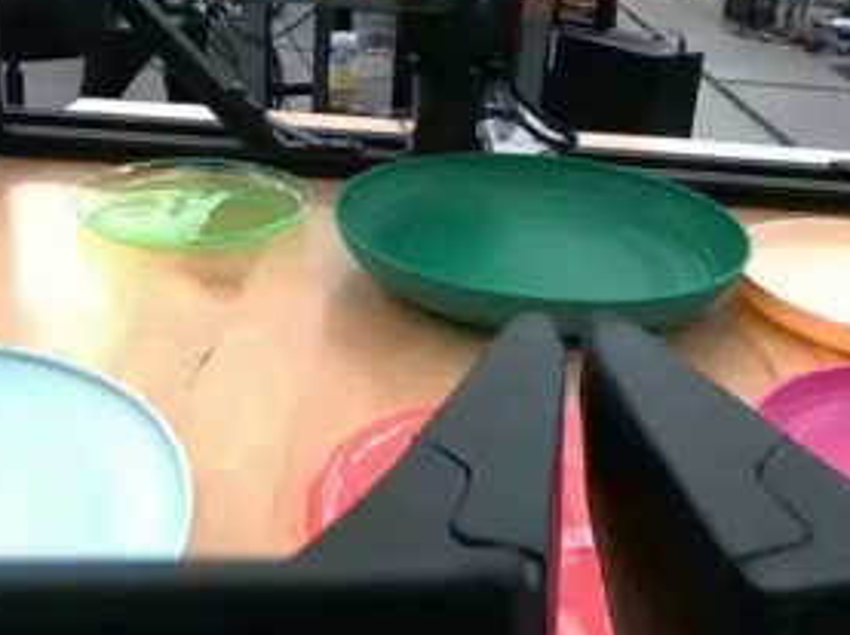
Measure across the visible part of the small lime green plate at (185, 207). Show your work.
True size ~ 14.5 cm
Edges: (81, 205), (305, 205)
Size in the image = 305 - 81 = 224 px
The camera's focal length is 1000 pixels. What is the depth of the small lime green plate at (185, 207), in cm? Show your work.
Depth = focal length * true size / size in the image = 1000 * 14.5 / 224 = 64.7 cm
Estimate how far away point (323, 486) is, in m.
0.393
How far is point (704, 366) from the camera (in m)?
0.520
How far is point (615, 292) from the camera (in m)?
0.585
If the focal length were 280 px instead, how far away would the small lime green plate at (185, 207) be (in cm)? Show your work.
Depth = focal length * true size / size in the image = 280 * 14.5 / 224 = 18.1 cm
